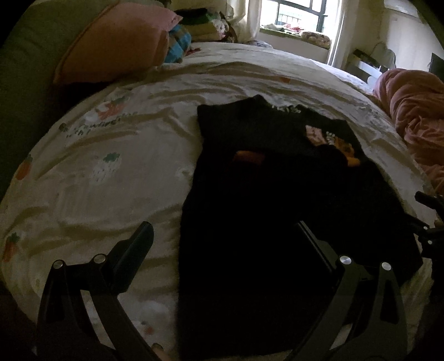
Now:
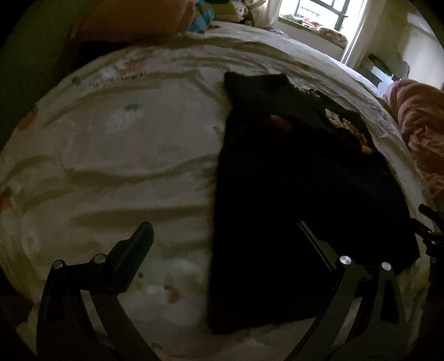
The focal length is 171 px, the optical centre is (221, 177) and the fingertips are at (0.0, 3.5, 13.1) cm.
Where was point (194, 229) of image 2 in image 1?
[163, 276]
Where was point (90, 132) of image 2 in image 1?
[77, 184]
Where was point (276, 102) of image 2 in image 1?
[249, 132]
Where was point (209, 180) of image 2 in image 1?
[176, 230]
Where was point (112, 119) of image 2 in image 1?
[94, 171]
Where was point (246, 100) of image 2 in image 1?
[217, 134]
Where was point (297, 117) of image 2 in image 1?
[270, 147]
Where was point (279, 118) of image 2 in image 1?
[249, 153]
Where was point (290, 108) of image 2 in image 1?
[264, 136]
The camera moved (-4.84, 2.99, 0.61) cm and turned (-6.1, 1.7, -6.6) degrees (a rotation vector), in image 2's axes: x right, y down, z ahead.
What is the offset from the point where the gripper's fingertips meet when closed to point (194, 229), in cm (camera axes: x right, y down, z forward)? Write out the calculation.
In image 1: (163, 276)
Lens distortion: too large to triangulate
Depth by eye ≈ 14.2 cm
Right of the camera ≈ -2.3 cm
Down from the camera ≈ 4.5 cm
Offset = (right, down, depth) - fingertips = (-2.3, 4.5, 14.2) - (0.0, 3.5, 13.1) = (-2.3, 1.0, 1.1) cm
Would the fingertips close on that exact spot? maybe
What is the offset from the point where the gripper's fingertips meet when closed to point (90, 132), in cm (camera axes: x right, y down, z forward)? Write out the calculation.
In image 1: (77, 184)
Lens distortion: too large to triangulate
Depth by eye ≈ 19.2 cm
Right of the camera ≈ -19.3 cm
Down from the camera ≈ -6.7 cm
Offset = (right, down, depth) - fingertips = (-19.3, -6.7, 19.2) - (0.0, 3.5, 13.1) = (-19.3, -10.2, 6.1) cm
Would the fingertips close on that exact spot? no
